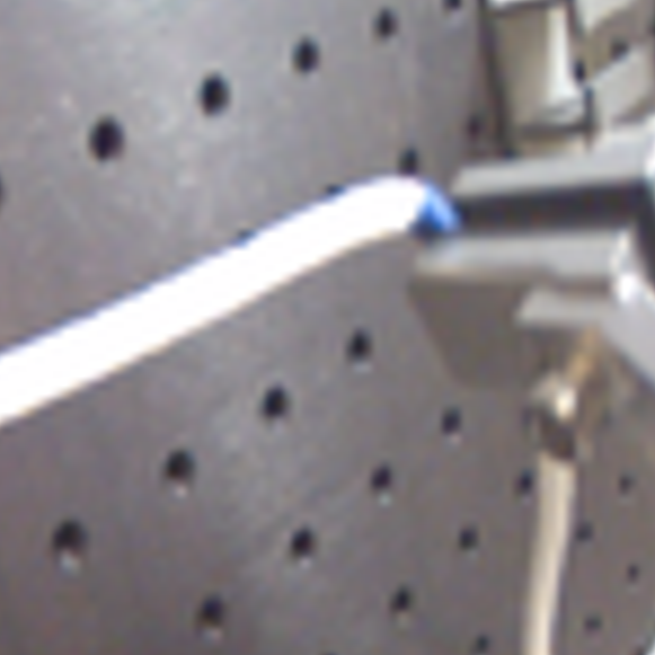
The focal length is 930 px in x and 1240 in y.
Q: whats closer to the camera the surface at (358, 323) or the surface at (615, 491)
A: The surface at (358, 323).
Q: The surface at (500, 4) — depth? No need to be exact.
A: 22 centimeters.
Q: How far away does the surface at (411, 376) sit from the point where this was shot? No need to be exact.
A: 22 centimeters.
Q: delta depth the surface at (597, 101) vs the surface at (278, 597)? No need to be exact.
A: 4 centimeters.
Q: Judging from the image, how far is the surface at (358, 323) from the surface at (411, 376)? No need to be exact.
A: 2 centimeters.
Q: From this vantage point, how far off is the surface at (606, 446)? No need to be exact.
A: 27 centimeters.
